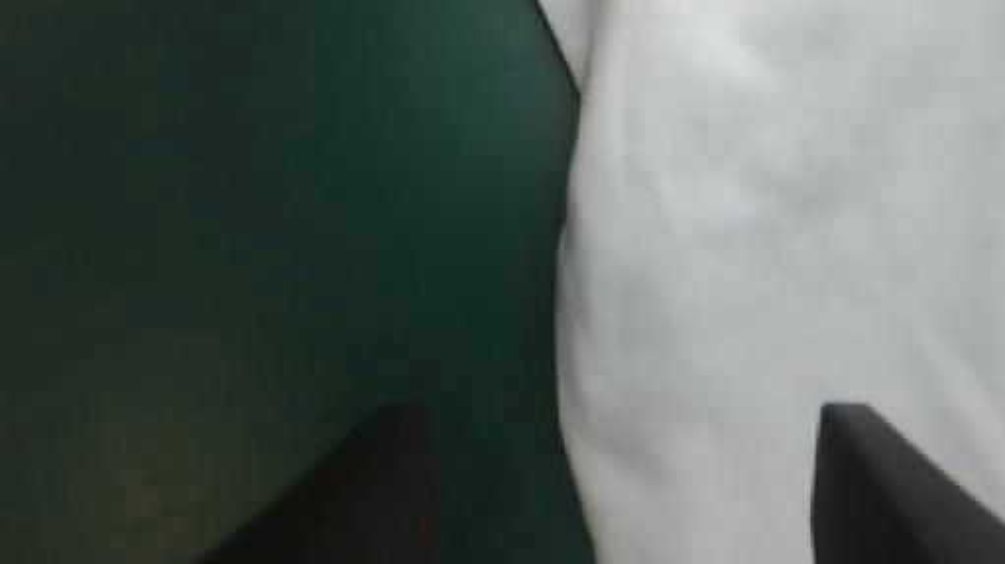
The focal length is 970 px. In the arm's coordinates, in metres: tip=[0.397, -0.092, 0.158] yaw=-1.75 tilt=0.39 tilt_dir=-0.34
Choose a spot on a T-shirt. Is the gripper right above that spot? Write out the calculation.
T-shirt: pixel (911, 54)
Going straight down, the gripper lands at: (605, 385)
Gap right in the picture ≈ 0.063 m
Gap up in the picture ≈ 0.064 m
Picture right, in the arm's axes = (cos(yaw), sin(yaw)) = (cos(-1.75), sin(-1.75)) = (-0.178, -0.984)
Picture up, in the arm's axes = (-sin(yaw), cos(yaw)) = (0.984, -0.178)
Move = gap right × picture right + gap up × picture up = 0.063 × (-0.178, -0.984) + 0.064 × (0.984, -0.178) = (0.052, -0.073) m
Goal = tip + move = (0.397, -0.092) + (0.052, -0.073) = (0.449, -0.165) m
Distance to move = √(0.052² + (-0.073)²) = 0.090 m
Lined up (within 0.02 m)? 0.090 ≥ 0.02, so no
